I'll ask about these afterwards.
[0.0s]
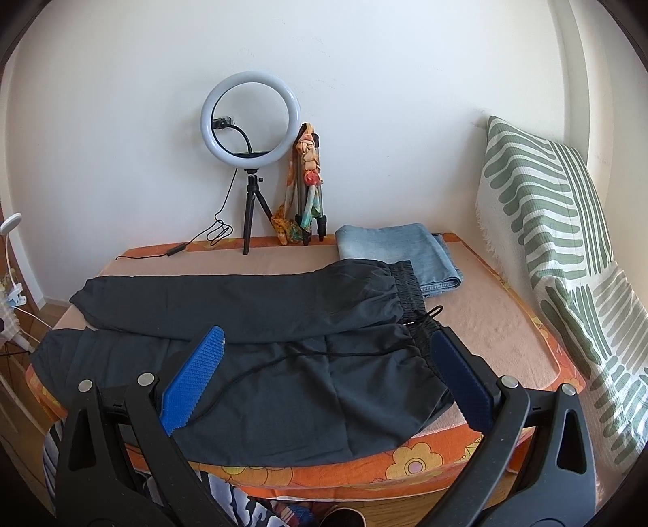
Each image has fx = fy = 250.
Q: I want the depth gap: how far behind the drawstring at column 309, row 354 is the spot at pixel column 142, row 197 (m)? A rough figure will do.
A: 0.30 meters
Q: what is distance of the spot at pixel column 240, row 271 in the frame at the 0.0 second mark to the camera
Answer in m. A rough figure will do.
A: 0.57 meters
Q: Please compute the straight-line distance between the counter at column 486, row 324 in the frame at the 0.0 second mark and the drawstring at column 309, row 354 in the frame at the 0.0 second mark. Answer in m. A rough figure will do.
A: 0.34 meters
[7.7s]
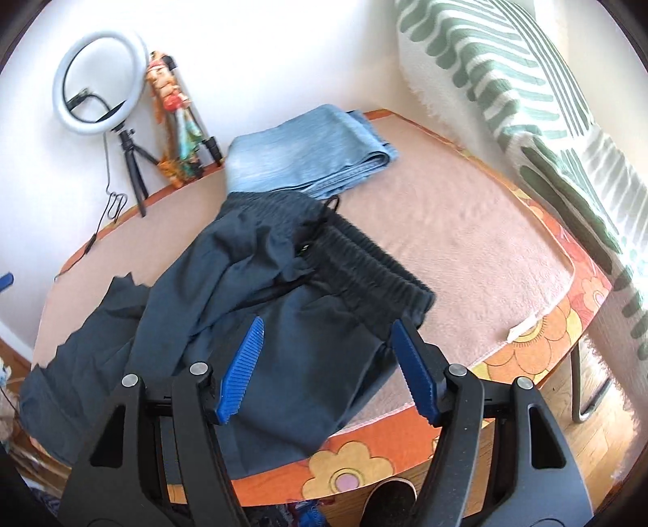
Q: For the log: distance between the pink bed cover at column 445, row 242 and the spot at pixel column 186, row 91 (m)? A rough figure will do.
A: 0.54 meters
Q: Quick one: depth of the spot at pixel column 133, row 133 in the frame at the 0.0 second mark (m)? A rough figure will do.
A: 0.55 meters
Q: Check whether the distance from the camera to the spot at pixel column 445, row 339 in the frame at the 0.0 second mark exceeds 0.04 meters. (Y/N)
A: Y
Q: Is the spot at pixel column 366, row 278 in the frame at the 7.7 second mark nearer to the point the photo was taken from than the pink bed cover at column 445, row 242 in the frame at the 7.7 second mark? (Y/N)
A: Y
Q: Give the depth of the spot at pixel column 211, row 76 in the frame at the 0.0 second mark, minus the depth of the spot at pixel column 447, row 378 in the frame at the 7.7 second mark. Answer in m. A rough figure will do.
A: 0.44 meters
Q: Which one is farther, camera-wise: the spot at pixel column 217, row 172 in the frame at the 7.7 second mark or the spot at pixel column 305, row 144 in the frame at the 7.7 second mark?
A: the spot at pixel column 217, row 172 in the frame at the 7.7 second mark
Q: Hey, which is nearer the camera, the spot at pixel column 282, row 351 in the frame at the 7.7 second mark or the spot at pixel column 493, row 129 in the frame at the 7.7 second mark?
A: the spot at pixel column 282, row 351 in the frame at the 7.7 second mark
